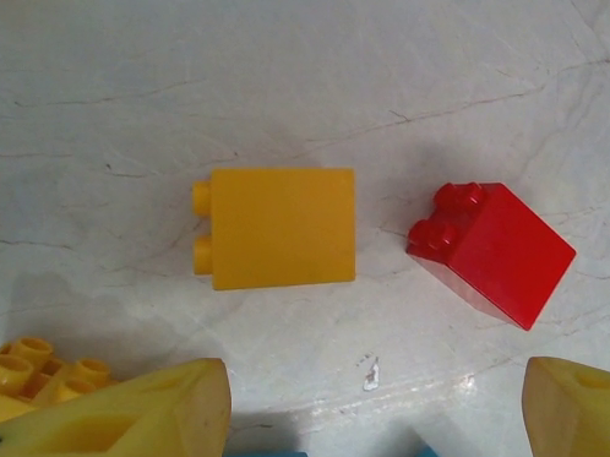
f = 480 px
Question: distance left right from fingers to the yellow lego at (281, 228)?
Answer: Left by 2.5 cm

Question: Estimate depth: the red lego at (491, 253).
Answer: 14.9 cm

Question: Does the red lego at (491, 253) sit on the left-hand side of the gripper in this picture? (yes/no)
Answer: No

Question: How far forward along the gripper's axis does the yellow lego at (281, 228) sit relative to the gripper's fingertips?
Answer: 4.4 cm

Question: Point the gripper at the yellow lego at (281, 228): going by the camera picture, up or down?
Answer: Up

